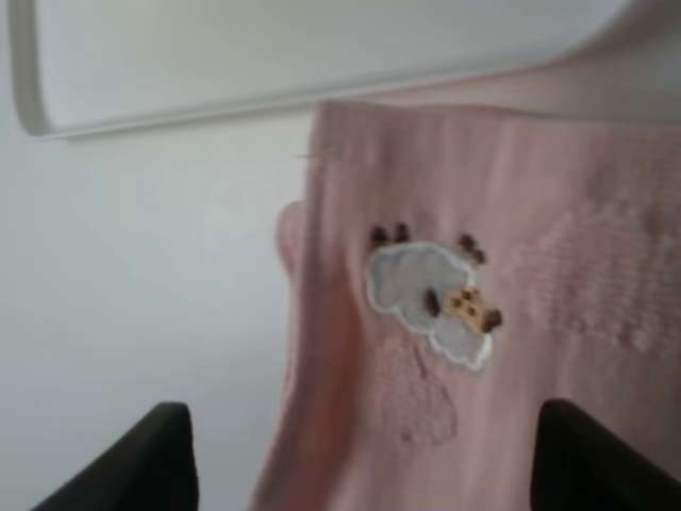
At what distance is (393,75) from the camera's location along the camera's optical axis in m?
0.19

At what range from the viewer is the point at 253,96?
240 mm

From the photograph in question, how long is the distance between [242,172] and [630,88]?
5.77 inches

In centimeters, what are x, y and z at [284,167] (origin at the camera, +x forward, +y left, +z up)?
(23.4, 2.0, 3.4)

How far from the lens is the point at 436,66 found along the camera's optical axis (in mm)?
184

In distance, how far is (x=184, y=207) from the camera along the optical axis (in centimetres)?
28.0

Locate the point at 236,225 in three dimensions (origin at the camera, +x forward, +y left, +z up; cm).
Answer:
(25.8, 4.1, 1.4)

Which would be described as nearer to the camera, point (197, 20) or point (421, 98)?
point (421, 98)

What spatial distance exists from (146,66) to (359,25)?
12.7 centimetres

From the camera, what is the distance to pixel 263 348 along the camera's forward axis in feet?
0.84

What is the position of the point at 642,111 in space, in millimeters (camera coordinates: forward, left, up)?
(148, -70, 34)

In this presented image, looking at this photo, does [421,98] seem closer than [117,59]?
Yes

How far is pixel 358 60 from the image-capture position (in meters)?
0.20

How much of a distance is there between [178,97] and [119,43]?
53mm

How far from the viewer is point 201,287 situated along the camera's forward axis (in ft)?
0.92

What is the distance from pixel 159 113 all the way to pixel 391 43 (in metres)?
0.13

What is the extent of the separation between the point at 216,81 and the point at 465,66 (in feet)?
0.38

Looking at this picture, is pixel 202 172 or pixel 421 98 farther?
pixel 202 172

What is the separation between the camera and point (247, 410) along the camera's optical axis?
26.8cm

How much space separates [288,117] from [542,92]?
0.10m

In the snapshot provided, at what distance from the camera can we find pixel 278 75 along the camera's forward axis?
23.0cm
